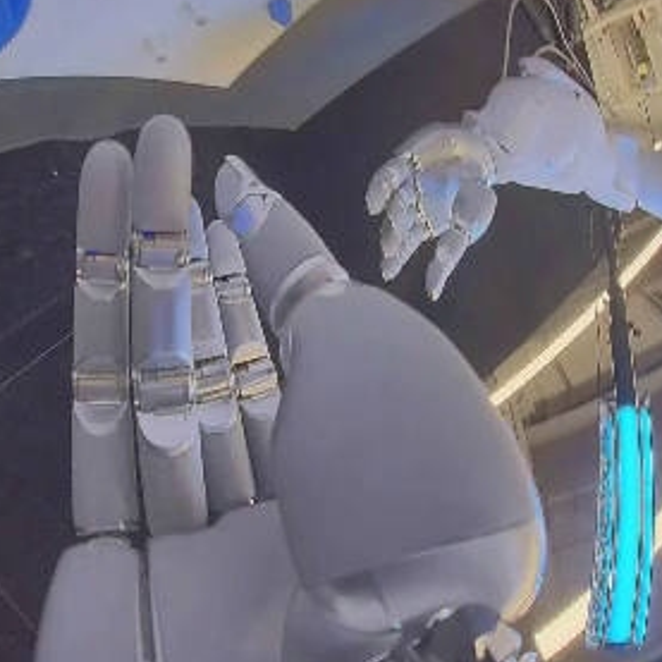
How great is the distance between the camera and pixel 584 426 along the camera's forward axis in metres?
2.232

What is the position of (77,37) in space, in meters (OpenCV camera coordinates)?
(-0.170, -0.157, 0.137)

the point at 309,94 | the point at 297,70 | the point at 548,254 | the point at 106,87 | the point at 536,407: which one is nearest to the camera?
the point at 106,87

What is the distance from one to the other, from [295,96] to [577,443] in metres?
2.942

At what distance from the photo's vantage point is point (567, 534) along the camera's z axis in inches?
81.00

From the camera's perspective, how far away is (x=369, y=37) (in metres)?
0.460

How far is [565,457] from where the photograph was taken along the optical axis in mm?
2247

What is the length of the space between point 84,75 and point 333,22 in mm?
320

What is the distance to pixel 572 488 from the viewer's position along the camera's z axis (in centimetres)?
204.9

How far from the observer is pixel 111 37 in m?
0.161

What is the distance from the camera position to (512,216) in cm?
108.4

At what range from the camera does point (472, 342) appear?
124.6cm

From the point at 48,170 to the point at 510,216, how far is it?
1433mm

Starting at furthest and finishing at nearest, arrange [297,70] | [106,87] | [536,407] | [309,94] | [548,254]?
[536,407]
[548,254]
[309,94]
[297,70]
[106,87]

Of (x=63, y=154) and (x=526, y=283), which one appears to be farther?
(x=526, y=283)

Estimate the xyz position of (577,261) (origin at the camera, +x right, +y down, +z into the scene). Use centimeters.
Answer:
(109.8, -22.9, 118.2)

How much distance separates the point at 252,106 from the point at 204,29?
0.855ft

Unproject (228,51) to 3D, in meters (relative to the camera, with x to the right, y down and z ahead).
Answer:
(-0.110, -0.243, 0.286)

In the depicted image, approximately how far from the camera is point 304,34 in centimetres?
34.7

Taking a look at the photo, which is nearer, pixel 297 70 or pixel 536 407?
pixel 297 70

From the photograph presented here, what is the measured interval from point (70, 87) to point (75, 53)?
3.4cm

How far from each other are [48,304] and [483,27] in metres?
1.163

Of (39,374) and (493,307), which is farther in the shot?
(493,307)
